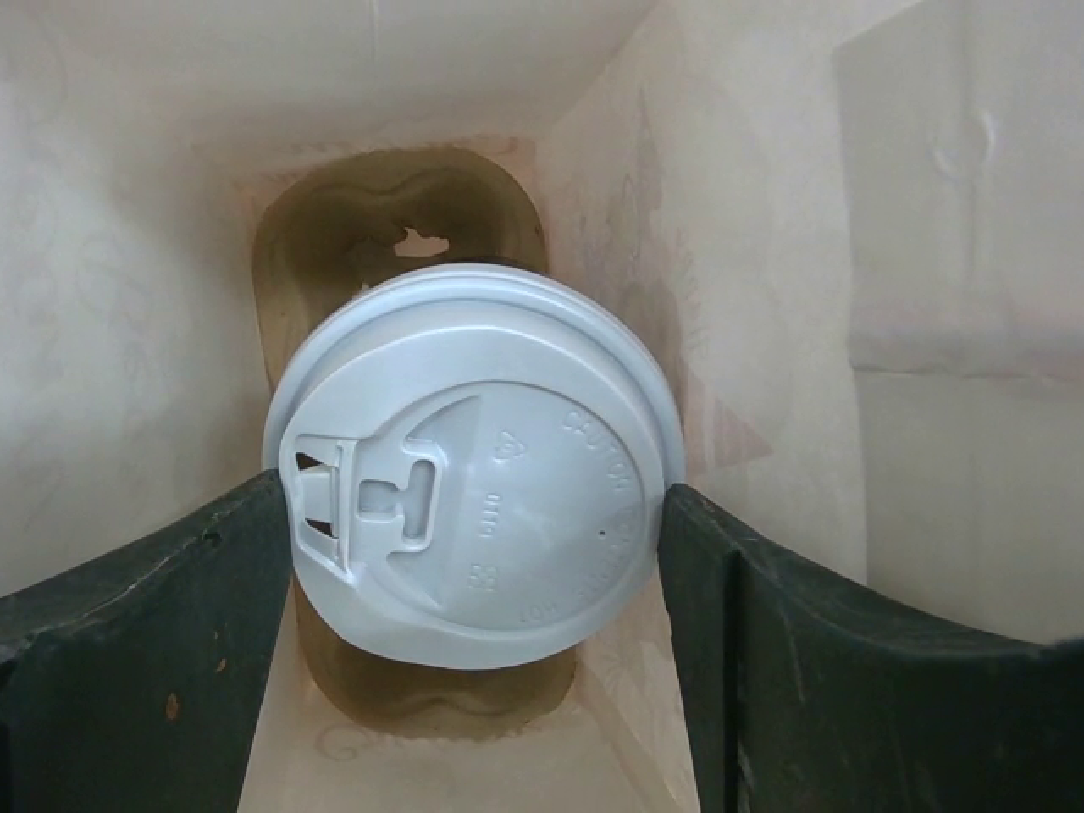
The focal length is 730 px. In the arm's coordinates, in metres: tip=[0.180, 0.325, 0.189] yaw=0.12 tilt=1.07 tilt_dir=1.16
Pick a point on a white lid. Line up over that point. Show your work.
White lid: pixel (473, 405)
Where the gripper would land: (475, 490)
Gap right in the image ≈ -0.010 m
Gap up in the image ≈ 0.017 m
Image right, in the arm's axes = (cos(yaw), sin(yaw)) = (cos(0.12), sin(0.12)) = (0.993, 0.120)
Image up, in the arm's axes = (-sin(yaw), cos(yaw)) = (-0.120, 0.993)
Move = gap right * image right + gap up * image up = -0.010 * (0.993, 0.120) + 0.017 * (-0.120, 0.993) = (-0.012, 0.016) m
New position = tip + move = (0.180, 0.325) + (-0.012, 0.016) = (0.168, 0.341) m
Distance to move = sqrt((-0.012)^2 + 0.016^2) = 0.02000 m
Already lined up (within 0.02 m)? 0.02000 >= 0.02, so no
